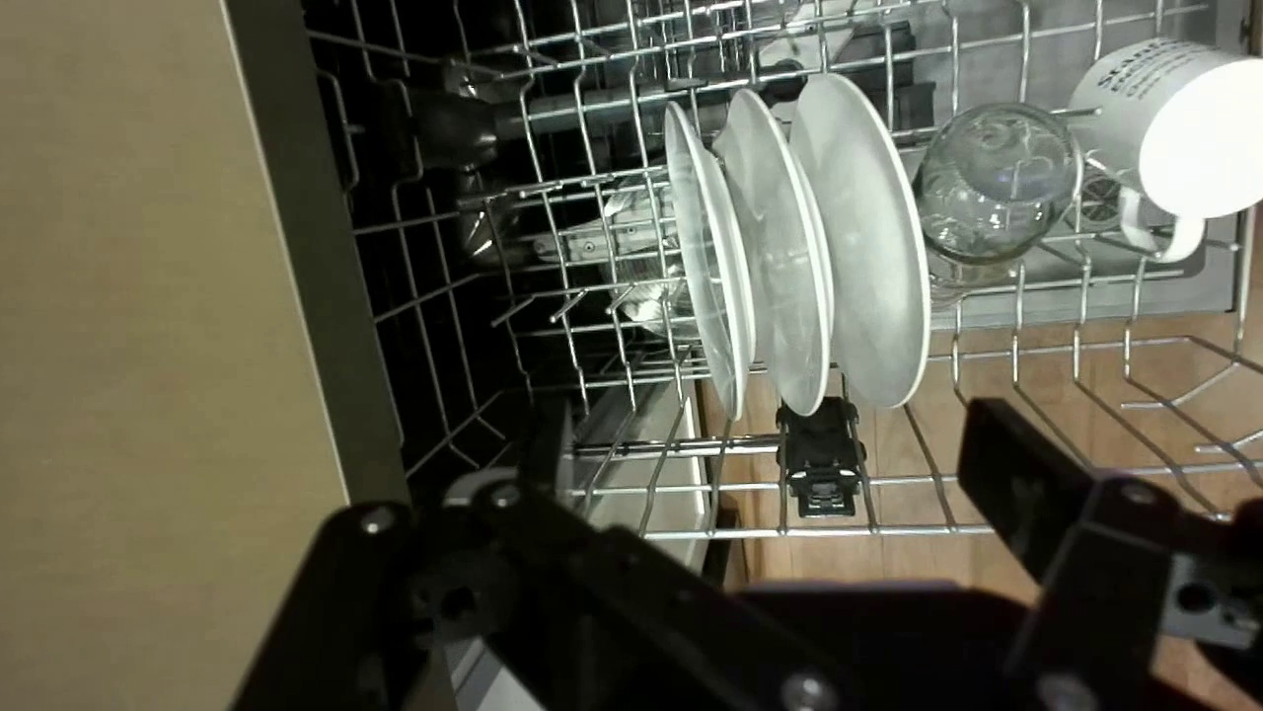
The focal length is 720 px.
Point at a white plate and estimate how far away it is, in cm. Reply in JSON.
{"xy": [840, 139], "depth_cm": 39.4}
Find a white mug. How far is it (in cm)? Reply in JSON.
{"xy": [1172, 136], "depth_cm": 37.5}
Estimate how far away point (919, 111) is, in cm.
48.5
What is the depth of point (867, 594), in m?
0.096
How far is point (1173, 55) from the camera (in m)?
0.392
